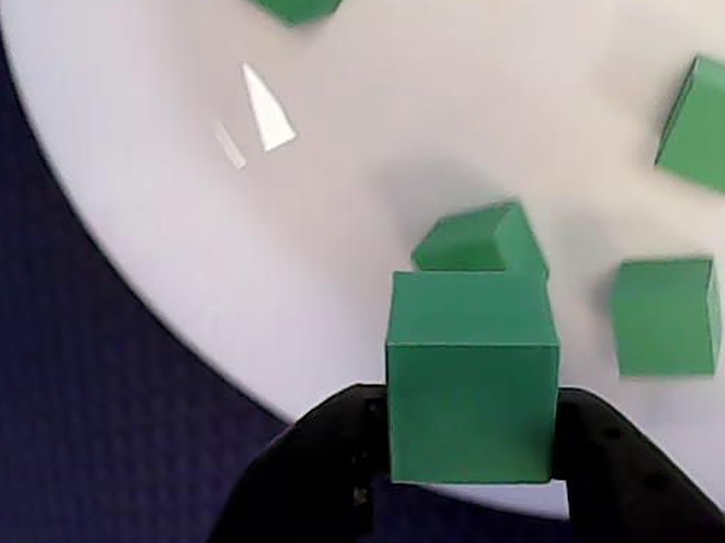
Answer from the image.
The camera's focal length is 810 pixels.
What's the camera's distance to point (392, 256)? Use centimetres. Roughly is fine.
I'd estimate 21 cm.
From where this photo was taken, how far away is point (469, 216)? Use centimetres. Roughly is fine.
Approximately 19 cm.
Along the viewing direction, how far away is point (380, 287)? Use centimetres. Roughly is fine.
Estimated at 21 cm.
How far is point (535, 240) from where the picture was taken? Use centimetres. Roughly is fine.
Approximately 19 cm.
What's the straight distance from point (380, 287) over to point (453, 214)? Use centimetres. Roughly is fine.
Estimated: 3 cm.
